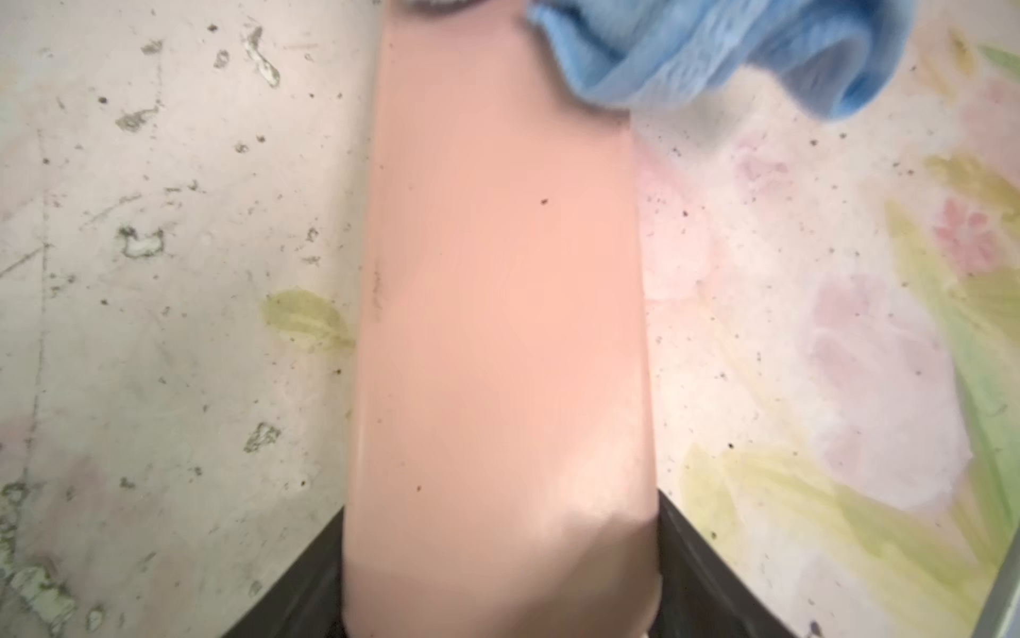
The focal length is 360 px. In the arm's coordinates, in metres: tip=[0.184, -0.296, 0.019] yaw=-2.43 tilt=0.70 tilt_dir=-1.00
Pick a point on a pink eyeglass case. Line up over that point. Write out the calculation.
Pink eyeglass case: pixel (497, 303)
Spot straight below the gripper: (504, 514)
Gap right in the picture ≈ -0.004 m
Gap up in the picture ≈ 0.049 m
Picture right, in the arm's axes = (cos(yaw), sin(yaw)) = (cos(-2.43), sin(-2.43)) = (-0.757, -0.653)
Picture up, in the arm's axes = (-sin(yaw), cos(yaw)) = (0.653, -0.757)
Move = gap right × picture right + gap up × picture up = -0.004 × (-0.757, -0.653) + 0.049 × (0.653, -0.757) = (0.035, -0.034) m
Target = tip + move = (0.184, -0.296) + (0.035, -0.034) = (0.219, -0.330) m
Length of the move = √(0.035² + (-0.034)²) = 0.049 m
Lined up before moving (within 0.02 m)? 0.049 ≥ 0.02, so no
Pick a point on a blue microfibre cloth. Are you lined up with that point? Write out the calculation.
Blue microfibre cloth: pixel (716, 49)
Spot straight below the gripper: (504, 514)
Gap right in the picture ≈ 0.044 m
Gap up in the picture ≈ 0.098 m
Picture right, in the arm's axes = (cos(yaw), sin(yaw)) = (cos(-2.43), sin(-2.43)) = (-0.757, -0.653)
Picture up, in the arm's axes = (-sin(yaw), cos(yaw)) = (0.653, -0.757)
Move = gap right × picture right + gap up × picture up = 0.044 × (-0.757, -0.653) + 0.098 × (0.653, -0.757) = (0.031, -0.103) m
Target = tip + move = (0.184, -0.296) + (0.031, -0.103) = (0.215, -0.399) m
Length of the move = √(0.031² + (-0.103)²) = 0.108 m
Lined up (within 0.02 m)? 0.108 ≥ 0.02, so no
